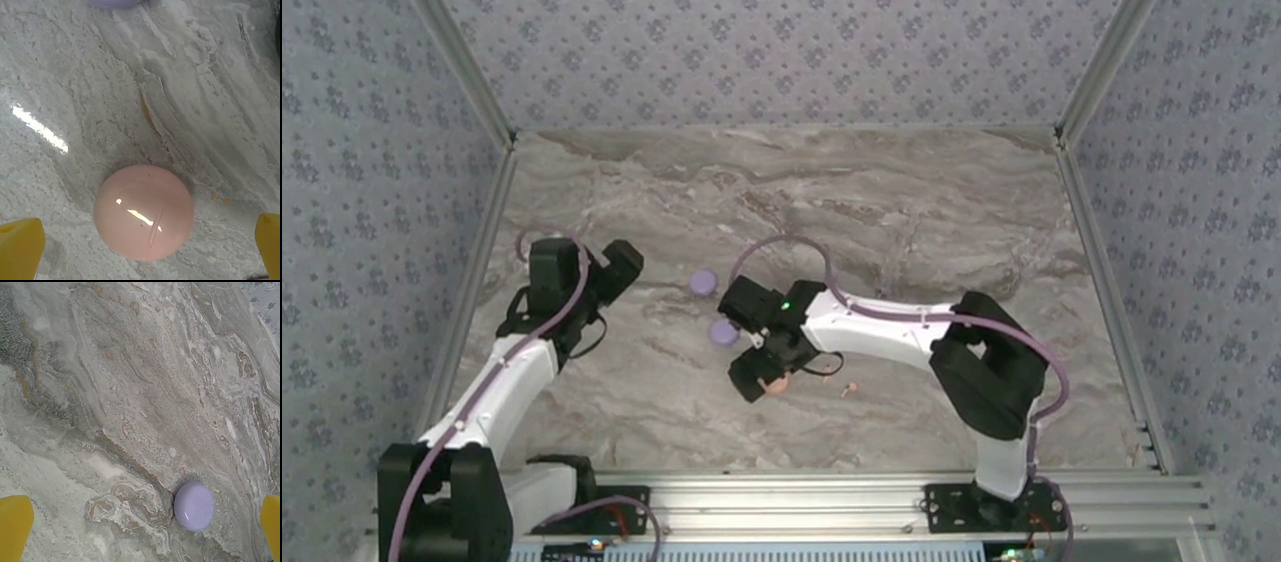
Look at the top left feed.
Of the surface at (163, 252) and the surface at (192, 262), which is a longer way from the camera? the surface at (192, 262)
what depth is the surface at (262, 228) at around 0.088 m
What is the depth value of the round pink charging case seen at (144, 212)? around 0.104 m
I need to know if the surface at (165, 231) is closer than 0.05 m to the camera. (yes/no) no
